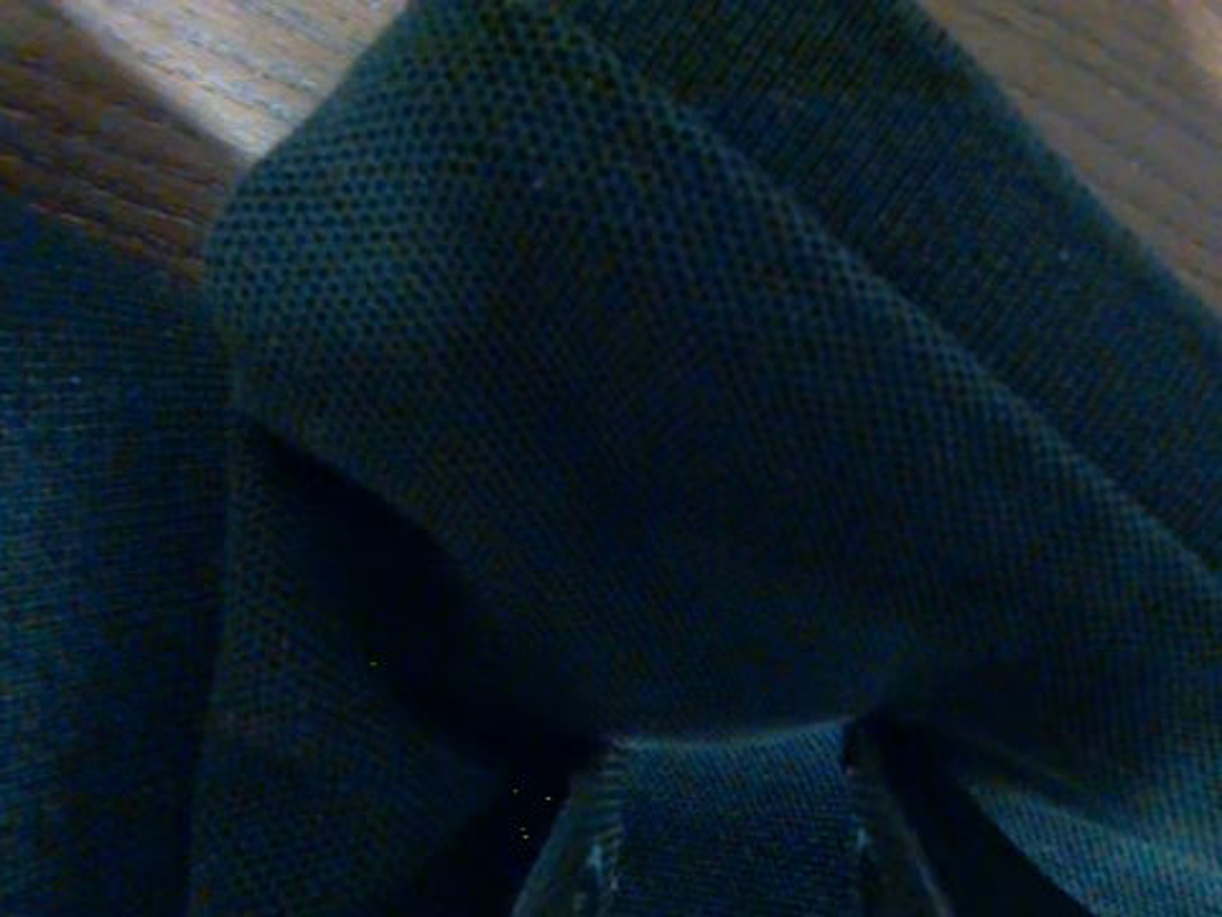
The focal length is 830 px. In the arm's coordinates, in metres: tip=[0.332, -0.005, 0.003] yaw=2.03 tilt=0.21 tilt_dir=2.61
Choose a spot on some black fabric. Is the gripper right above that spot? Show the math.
Black fabric: at (818, 574)
Where the gripper would land: (710, 753)
Error right in the picture: about 0.011 m
Error up in the picture: about 0.024 m
Picture right, in the arm's axes = (cos(yaw), sin(yaw)) = (cos(2.03), sin(2.03)) = (-0.443, 0.896)
Picture up, in the arm's axes = (-sin(yaw), cos(yaw)) = (-0.896, -0.443)
Move = error right * picture right + error up * picture up = 0.011 * (-0.443, 0.896) + 0.024 * (-0.896, -0.443) = (-0.026, -0.001) m
New position = tip + move = (0.332, -0.005) + (-0.026, -0.001) = (0.306, -0.006) m
Length of the move = sqrt((-0.026)^2 + (-0.001)^2) = 0.026 m
Lined up (within 0.02 m)? 0.026 >= 0.02, so no
